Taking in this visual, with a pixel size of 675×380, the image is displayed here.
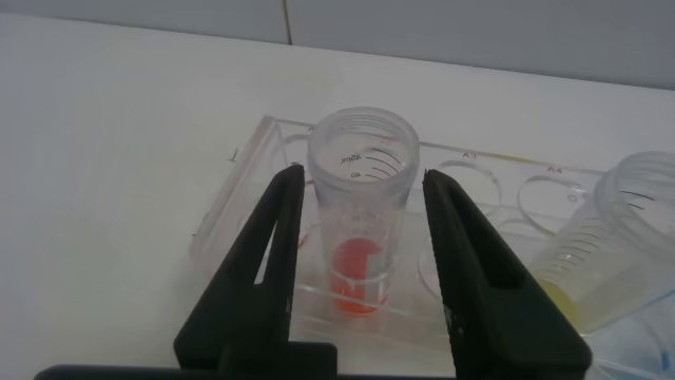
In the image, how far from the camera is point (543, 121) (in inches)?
10.49

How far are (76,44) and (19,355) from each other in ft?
1.119

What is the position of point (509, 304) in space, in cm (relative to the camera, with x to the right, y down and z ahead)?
(4.2, 2.7, 8.2)

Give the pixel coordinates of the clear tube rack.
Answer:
(253, 174)

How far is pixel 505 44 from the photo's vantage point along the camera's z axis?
292mm

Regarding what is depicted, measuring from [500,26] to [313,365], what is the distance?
1.011 ft

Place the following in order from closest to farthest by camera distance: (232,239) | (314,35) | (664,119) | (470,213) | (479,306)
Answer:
1. (479,306)
2. (470,213)
3. (232,239)
4. (664,119)
5. (314,35)

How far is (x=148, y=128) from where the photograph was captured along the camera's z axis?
0.947ft

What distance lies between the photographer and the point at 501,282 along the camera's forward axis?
90mm

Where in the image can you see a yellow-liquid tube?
(622,243)

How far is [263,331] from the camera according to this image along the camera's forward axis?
78 mm

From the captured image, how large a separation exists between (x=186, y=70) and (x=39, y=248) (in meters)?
0.201

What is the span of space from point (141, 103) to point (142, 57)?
0.268 feet

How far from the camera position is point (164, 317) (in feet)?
0.629

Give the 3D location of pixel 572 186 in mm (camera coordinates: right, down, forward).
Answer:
(160, -5, 229)

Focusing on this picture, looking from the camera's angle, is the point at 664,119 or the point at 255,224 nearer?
the point at 255,224

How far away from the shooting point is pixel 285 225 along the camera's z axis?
0.361ft

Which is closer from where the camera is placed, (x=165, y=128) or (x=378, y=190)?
(x=378, y=190)

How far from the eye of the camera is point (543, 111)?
27.3 centimetres
